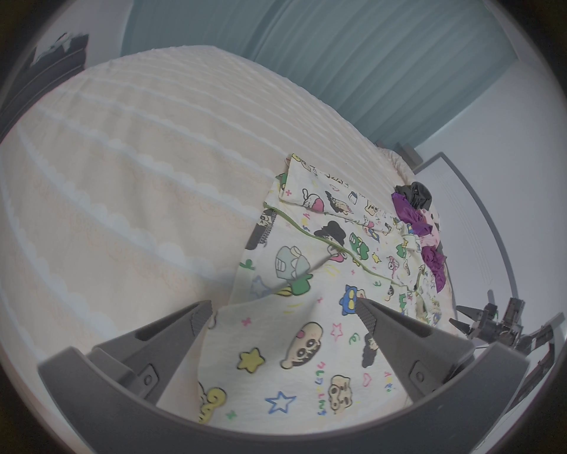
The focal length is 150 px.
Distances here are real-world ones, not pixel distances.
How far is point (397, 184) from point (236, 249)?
938 mm

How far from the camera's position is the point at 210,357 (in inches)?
3.45

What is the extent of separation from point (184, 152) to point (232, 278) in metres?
0.162

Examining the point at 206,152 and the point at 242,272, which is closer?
the point at 242,272

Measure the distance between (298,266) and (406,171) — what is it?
46.85 inches

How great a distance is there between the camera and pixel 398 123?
1.085 metres

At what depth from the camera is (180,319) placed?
6.2 centimetres

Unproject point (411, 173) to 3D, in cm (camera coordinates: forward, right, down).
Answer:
(88.9, 94.7, -39.2)

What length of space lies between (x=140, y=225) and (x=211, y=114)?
227 millimetres

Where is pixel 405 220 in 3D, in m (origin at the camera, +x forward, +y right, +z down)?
(0.461, 0.441, -0.024)

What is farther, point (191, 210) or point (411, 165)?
point (411, 165)

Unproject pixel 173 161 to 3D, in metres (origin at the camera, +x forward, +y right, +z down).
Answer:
(0.148, -0.127, -0.076)

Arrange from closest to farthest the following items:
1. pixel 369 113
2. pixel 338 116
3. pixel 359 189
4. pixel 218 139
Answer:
pixel 218 139
pixel 359 189
pixel 338 116
pixel 369 113

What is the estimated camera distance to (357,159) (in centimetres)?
50.5

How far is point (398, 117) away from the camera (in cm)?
102.9

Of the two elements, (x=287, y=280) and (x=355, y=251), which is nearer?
(x=287, y=280)

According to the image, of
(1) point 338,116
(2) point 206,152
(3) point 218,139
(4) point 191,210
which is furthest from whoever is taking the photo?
(1) point 338,116

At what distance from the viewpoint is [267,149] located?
244mm

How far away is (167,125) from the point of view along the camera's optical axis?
0.163 metres

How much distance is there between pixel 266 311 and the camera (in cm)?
12.5

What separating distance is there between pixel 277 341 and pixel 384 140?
1.866 m

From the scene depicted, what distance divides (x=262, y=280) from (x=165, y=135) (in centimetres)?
22.1

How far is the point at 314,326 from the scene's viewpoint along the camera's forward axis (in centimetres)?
13.6
